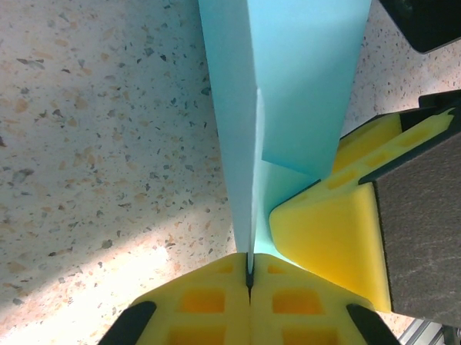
- Say whether the arm needs to shift left or right to align with the paper plane at <292, 68>.
- right
- image from the wrist: is it up or down to get on the paper plane at <292, 68>
- up
- Is the paper plane at <292, 68> still farther away than 4 cm along the line the tool tip is pointing? (yes/no)
- no
